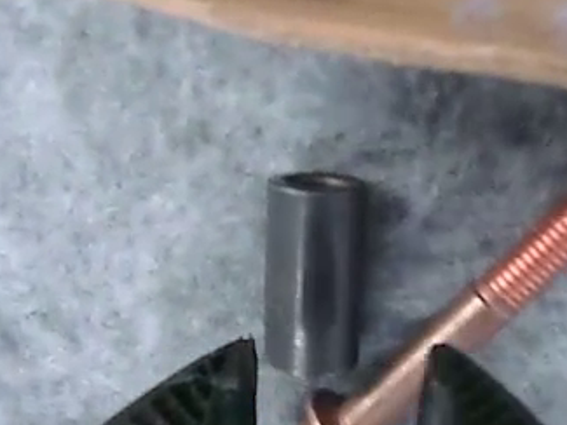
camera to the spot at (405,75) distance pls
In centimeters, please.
14.1
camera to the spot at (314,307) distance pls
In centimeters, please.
14.2
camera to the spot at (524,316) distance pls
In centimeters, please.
14.5
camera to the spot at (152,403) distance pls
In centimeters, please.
11.3
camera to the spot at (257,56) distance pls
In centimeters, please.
14.7
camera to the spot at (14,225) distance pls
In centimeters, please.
16.7
